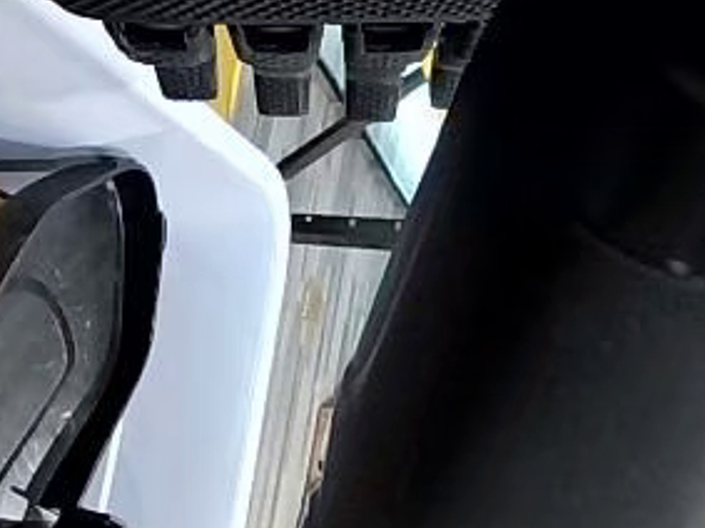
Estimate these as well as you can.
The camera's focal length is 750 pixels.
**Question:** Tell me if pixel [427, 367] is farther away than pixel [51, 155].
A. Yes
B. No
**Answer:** B

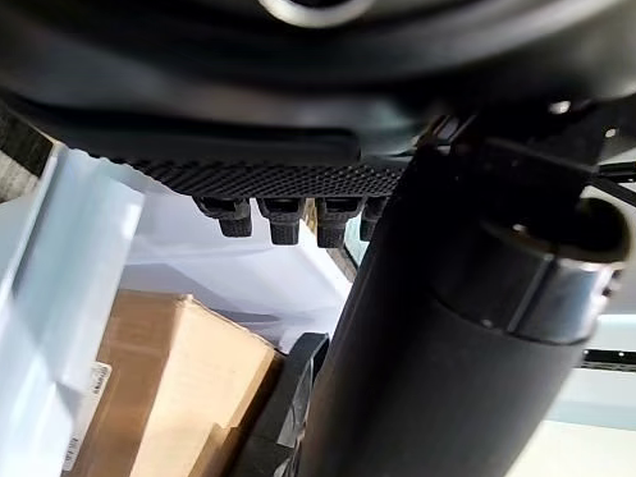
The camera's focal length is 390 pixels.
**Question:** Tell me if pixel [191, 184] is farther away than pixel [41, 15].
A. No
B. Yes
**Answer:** B

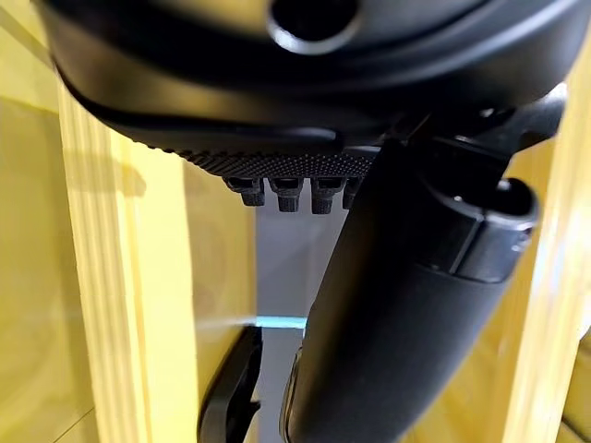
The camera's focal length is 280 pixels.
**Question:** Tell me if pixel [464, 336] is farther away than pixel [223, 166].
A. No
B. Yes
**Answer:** A

